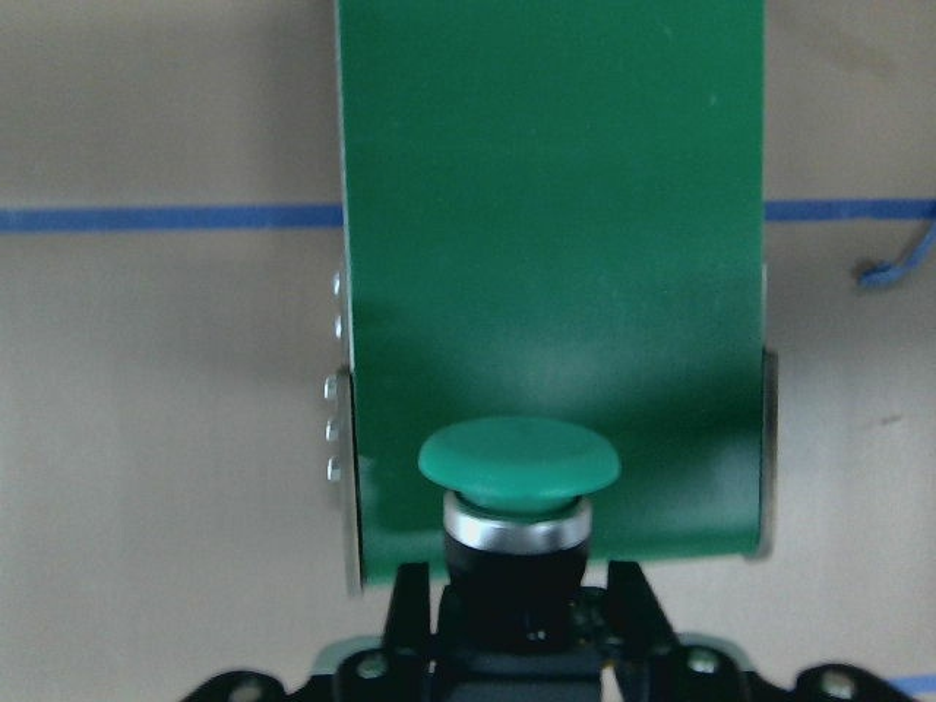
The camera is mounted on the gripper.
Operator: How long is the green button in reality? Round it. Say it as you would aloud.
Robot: four centimetres
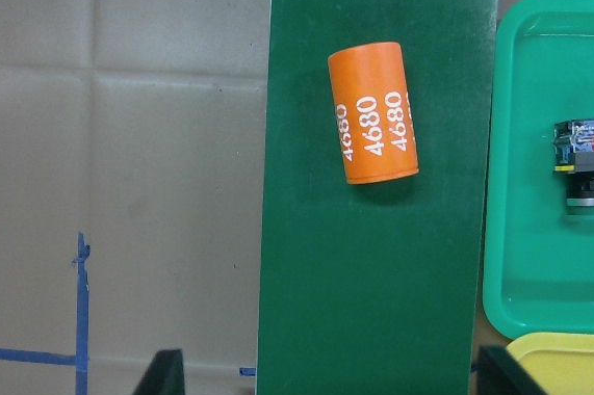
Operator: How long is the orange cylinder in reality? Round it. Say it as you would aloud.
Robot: eight centimetres
